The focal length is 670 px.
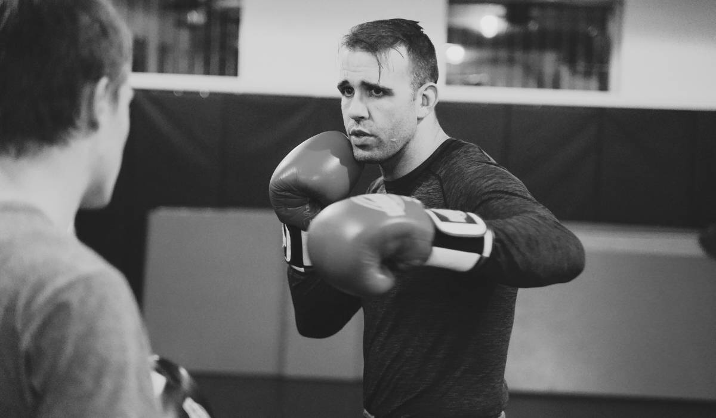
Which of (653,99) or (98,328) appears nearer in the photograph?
(98,328)

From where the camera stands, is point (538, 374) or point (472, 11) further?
point (472, 11)

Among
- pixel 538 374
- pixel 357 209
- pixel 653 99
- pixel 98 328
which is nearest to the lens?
pixel 98 328

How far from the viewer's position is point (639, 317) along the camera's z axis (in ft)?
12.9

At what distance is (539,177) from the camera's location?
4.24 metres

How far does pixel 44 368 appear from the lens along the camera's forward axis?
577 mm

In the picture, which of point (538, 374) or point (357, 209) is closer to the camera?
point (357, 209)

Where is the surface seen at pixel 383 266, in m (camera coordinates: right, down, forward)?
(0.04, 0.09, 1.10)

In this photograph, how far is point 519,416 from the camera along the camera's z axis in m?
3.62

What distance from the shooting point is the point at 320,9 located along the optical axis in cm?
473

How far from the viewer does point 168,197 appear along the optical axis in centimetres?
439

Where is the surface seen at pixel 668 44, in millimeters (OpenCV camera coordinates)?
(2169, -1148, 4695)

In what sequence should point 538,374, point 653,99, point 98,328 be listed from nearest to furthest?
point 98,328
point 538,374
point 653,99

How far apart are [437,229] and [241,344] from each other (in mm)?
3334

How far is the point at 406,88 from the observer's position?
1.50 m

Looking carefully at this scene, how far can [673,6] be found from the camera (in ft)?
15.4

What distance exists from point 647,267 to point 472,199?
10.1 ft

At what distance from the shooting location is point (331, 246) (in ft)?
3.45

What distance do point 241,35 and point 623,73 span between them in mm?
2700

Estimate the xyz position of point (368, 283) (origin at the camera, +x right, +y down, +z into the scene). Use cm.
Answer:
(2, 12, 105)

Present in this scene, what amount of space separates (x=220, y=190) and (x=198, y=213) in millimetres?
235

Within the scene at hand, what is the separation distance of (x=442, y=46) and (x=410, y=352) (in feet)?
12.1

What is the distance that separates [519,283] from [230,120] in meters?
3.49
